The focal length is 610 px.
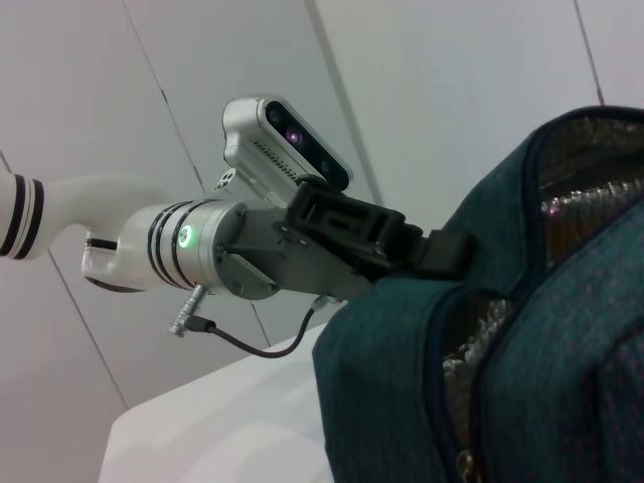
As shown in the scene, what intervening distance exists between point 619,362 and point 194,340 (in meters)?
1.342

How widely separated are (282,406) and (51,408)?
1048mm

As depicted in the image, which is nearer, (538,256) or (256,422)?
(538,256)

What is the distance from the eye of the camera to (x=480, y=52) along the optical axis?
782 millimetres

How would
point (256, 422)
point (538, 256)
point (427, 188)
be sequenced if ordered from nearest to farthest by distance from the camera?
point (538, 256) → point (256, 422) → point (427, 188)

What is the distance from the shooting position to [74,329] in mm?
1374

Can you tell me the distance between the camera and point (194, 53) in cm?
130.5

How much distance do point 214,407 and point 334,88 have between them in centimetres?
92.5

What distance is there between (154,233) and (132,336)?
111.5cm

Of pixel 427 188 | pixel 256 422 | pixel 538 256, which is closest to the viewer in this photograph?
pixel 538 256

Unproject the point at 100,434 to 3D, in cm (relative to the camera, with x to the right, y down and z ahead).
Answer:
(-52.6, 44.0, 141.6)

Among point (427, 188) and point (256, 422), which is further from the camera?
point (427, 188)

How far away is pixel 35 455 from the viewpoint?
1393 mm

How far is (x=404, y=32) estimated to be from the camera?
3.133 feet

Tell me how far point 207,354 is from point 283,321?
0.191m

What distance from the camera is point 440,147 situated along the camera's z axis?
3.283ft

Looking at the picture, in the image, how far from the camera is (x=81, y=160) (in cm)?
131.5

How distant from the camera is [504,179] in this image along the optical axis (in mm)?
201

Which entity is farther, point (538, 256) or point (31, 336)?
point (31, 336)

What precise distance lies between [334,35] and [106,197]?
3.050ft

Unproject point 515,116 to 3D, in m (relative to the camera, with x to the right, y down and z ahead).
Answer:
(0.234, -0.160, 0.769)

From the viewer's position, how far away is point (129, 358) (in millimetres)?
1401

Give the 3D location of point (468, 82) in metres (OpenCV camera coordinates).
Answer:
(0.191, -0.221, 0.838)
